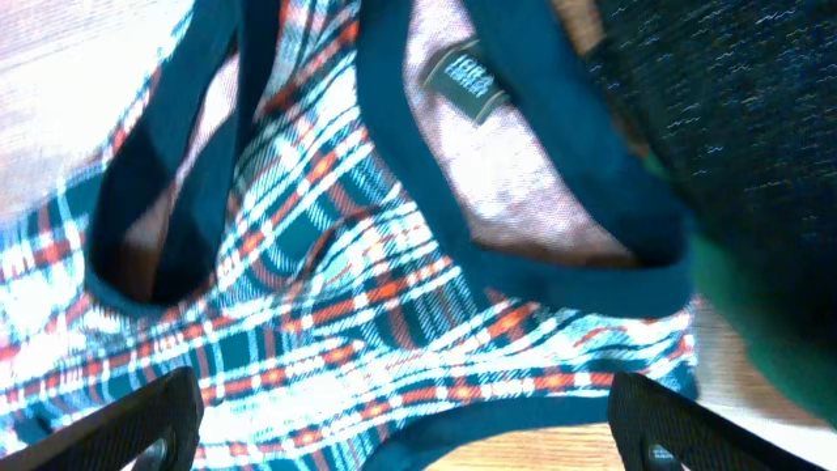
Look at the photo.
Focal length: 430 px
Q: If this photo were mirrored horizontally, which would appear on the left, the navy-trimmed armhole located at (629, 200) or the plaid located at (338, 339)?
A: The navy-trimmed armhole.
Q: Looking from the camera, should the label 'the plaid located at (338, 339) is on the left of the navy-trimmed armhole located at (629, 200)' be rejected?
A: No.
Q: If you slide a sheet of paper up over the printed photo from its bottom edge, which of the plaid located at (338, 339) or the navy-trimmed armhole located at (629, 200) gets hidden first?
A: The plaid.
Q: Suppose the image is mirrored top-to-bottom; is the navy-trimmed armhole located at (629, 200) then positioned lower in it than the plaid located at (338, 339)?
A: Yes.
